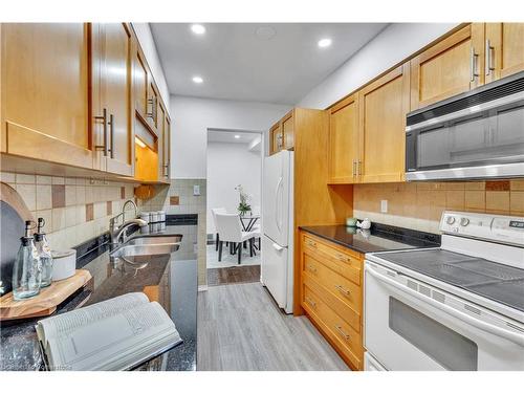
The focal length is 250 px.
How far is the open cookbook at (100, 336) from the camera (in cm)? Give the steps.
Opposite edges: (44, 360), (173, 321)
True span ≈ 31.0 cm
Span in pixels = √((173 − 44)² + (360 − 321)²) = 135 px
Distance from the camera = focal length × true span ÷ span in pixels = 250 × 31.0 ÷ 135 = 57.4 cm
